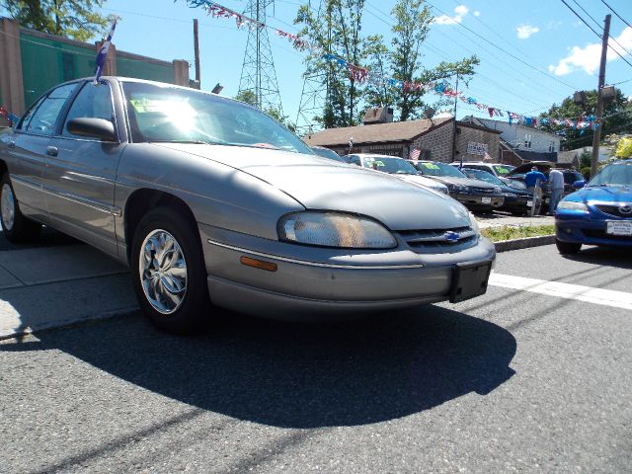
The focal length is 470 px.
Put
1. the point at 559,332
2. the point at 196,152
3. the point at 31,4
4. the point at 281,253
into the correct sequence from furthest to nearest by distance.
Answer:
the point at 31,4, the point at 559,332, the point at 196,152, the point at 281,253

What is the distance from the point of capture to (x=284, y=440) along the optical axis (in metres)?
1.76

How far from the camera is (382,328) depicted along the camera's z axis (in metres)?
2.98

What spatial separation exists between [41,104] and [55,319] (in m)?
2.59

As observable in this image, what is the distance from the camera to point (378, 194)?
2531 mm

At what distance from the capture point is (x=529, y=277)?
4.86 metres

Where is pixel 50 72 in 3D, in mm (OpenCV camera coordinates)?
(-9303, -5769, 16562)

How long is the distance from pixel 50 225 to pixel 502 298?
3779mm

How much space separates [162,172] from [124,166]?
15.6 inches

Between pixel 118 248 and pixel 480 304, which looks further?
pixel 480 304

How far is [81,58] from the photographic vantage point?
55.2ft

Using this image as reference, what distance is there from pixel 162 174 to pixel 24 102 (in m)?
16.8

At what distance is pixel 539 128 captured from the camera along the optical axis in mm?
48562

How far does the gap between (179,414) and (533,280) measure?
3.91 m

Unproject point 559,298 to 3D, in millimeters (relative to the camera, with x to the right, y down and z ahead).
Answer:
(2083, 528, 4039)

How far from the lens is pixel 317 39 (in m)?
43.1

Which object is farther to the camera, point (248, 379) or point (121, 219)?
point (121, 219)

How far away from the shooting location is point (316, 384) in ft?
7.25

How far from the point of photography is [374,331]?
9.60ft

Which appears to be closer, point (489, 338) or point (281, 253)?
point (281, 253)

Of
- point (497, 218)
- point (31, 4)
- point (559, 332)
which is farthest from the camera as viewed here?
point (31, 4)

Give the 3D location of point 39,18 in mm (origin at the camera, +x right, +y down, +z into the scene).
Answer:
(-16338, -12902, 27844)

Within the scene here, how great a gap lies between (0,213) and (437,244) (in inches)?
185
